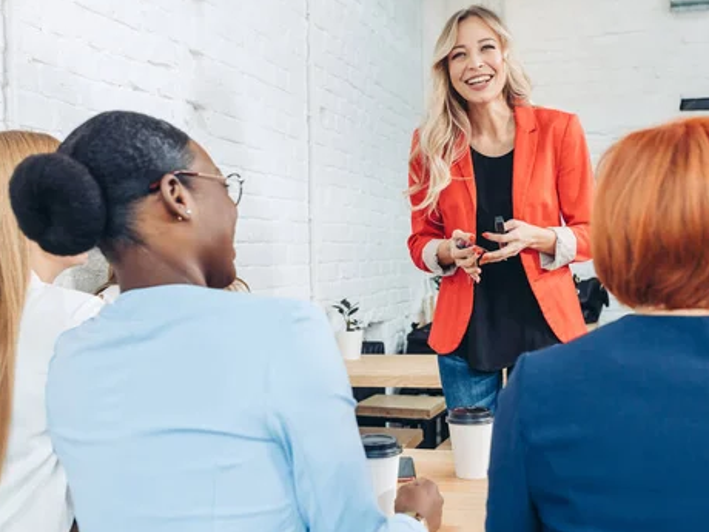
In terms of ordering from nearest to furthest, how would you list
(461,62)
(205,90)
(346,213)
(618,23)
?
(461,62), (205,90), (346,213), (618,23)

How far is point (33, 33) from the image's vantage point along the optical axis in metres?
2.10

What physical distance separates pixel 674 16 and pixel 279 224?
12.3ft

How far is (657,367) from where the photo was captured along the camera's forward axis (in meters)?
0.79

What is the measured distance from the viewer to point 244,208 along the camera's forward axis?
124 inches

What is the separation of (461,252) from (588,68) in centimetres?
439

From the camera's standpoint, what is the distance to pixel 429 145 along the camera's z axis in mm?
2047

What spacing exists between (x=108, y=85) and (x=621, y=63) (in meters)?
4.36

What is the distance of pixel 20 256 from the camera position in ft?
4.71

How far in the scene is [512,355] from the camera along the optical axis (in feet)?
6.26

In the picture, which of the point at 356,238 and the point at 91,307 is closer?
the point at 91,307

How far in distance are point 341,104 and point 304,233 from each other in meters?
0.87

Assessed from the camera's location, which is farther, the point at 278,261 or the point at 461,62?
the point at 278,261

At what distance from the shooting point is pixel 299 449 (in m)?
0.88

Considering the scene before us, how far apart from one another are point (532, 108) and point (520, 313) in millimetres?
528

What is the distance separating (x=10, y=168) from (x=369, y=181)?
318 cm

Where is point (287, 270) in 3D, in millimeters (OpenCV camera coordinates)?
(-294, 20, 3502)

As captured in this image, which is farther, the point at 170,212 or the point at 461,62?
the point at 461,62

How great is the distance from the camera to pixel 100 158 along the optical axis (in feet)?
3.14

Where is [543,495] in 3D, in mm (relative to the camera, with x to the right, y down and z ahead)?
(201, 245, 843)

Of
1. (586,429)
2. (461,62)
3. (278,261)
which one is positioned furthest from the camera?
(278,261)

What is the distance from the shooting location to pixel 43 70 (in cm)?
213

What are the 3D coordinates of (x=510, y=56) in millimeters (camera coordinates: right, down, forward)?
(406, -544, 2052)
